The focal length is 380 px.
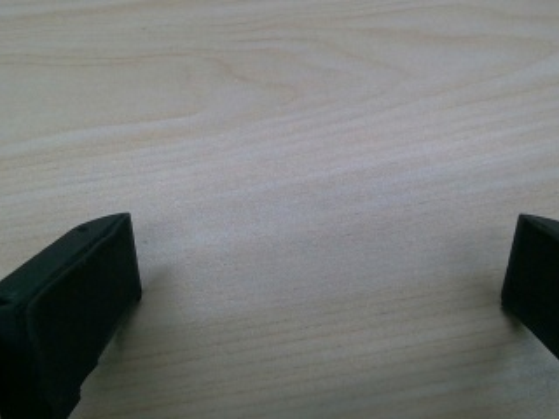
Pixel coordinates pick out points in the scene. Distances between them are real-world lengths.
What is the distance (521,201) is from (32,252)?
0.142 m

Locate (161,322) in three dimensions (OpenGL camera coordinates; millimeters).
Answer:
(-31, -29, -99)

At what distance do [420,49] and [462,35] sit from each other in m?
0.018

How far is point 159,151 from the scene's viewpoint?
121 mm

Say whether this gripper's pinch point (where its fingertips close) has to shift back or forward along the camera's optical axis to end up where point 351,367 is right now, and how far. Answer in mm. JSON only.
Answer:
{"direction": "back", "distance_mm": 21}

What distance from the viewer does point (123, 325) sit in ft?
0.323

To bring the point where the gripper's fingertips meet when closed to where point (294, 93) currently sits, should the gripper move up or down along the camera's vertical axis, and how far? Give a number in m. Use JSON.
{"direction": "up", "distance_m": 0.047}

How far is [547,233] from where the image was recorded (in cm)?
7.3

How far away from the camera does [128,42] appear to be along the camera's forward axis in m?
0.142

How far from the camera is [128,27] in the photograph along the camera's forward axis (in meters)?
0.145

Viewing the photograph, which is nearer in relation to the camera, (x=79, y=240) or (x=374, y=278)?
(x=79, y=240)

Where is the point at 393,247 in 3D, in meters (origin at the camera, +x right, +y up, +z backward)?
(0.032, -0.010, -0.105)

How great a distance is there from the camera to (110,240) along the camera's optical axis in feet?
0.252

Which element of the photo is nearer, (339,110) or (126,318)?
(126,318)

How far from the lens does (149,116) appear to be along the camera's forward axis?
12.7 cm

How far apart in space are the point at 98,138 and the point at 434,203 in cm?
10.7

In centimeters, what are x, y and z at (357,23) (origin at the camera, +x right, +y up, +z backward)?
(3.0, 7.1, -14.3)

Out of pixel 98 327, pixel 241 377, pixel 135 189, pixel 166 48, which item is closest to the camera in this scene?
pixel 98 327

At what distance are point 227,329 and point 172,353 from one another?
1.5 centimetres

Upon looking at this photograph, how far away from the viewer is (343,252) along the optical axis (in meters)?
0.105

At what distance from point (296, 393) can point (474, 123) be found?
0.099 meters

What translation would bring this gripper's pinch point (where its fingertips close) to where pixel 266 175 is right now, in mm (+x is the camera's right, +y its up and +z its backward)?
(-16, 18, -3)

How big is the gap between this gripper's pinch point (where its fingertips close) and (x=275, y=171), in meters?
0.023

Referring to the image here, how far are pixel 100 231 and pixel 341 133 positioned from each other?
77mm

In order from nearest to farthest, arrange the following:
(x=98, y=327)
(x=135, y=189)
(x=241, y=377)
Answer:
(x=98, y=327)
(x=241, y=377)
(x=135, y=189)

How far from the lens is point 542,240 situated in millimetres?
75

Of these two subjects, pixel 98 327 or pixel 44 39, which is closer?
pixel 98 327
